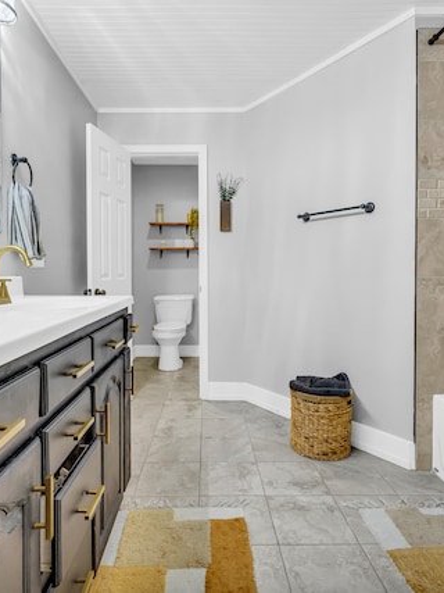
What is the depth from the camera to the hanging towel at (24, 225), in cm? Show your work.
Edges: (20, 183), (30, 259)
Actual span across the line of sight ≈ 37.1 cm
Apparent span = sqrt((30 - 20)^2 + (259 - 183)^2) = 77 px
Focal length ≈ 390 px
Depth = focal length * actual span / apparent span = 390 * 37.1 / 77 = 187.9 cm
